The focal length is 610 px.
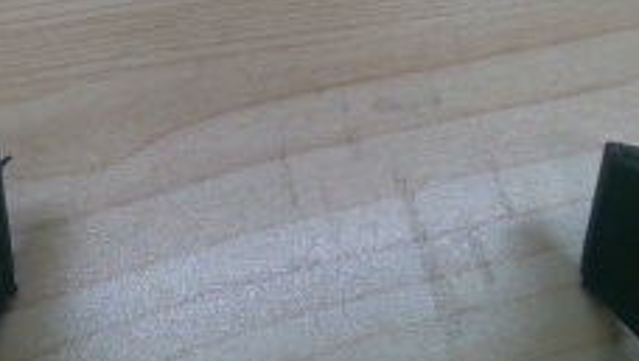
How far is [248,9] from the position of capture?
0.395 ft

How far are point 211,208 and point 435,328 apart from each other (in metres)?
0.04

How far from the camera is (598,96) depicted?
0.12 m

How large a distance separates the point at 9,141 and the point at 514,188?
0.09 metres

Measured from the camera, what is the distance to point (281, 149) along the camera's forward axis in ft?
0.36

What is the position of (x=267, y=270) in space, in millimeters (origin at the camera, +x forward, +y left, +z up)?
(102, 9, -15)

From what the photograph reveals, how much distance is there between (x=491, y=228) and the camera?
0.11m

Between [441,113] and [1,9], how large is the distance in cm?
8.9

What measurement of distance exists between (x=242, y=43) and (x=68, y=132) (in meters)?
0.04

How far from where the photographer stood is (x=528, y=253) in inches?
4.28

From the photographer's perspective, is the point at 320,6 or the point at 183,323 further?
the point at 320,6

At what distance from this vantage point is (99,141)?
4.17 inches

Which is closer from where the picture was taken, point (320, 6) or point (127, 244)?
point (127, 244)

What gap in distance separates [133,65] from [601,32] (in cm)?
9.3

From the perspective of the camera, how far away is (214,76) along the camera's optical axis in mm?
114

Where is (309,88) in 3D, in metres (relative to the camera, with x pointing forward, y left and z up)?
(0.115, 0.002, 0.018)

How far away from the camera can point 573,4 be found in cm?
13.0

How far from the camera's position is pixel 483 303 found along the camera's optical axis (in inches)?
4.11

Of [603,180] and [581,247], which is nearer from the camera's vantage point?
[603,180]

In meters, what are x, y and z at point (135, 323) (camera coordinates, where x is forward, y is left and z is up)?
(0.095, 0.029, -0.023)
